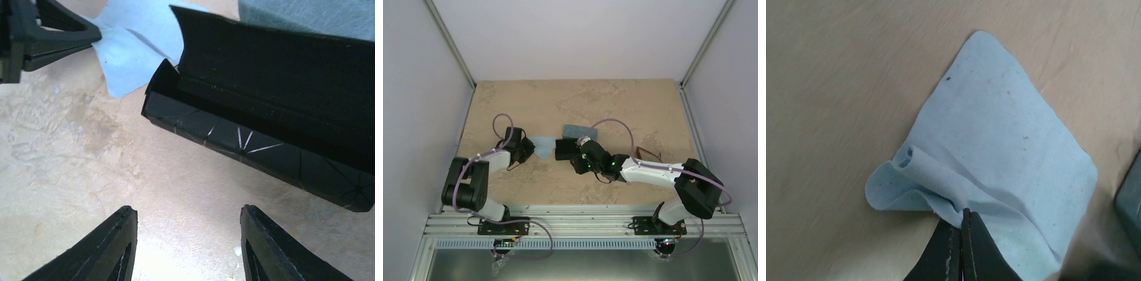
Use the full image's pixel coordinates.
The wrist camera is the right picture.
The lateral correction needed for the light-blue cloth at (x=1003, y=133) is to the right.
